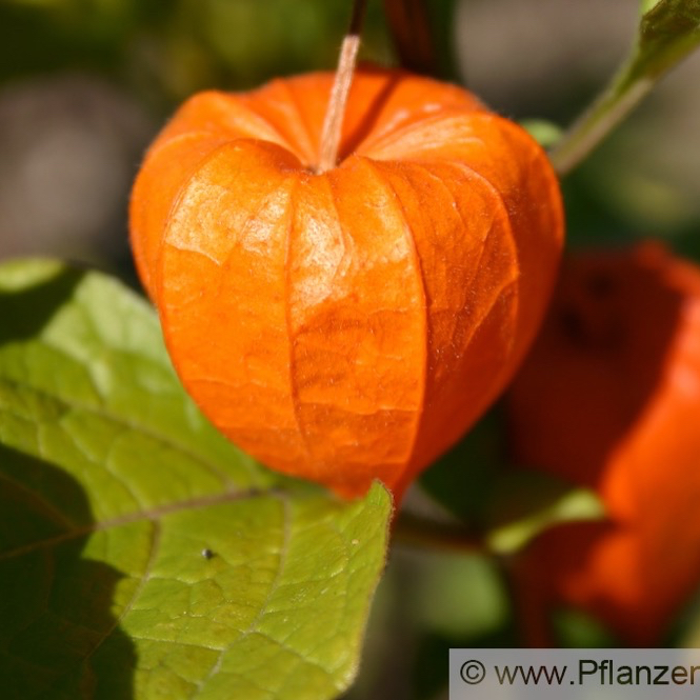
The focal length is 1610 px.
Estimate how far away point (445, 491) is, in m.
0.23
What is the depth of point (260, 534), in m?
0.20
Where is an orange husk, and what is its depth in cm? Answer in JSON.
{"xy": [345, 270], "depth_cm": 17.1}
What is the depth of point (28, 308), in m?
0.22
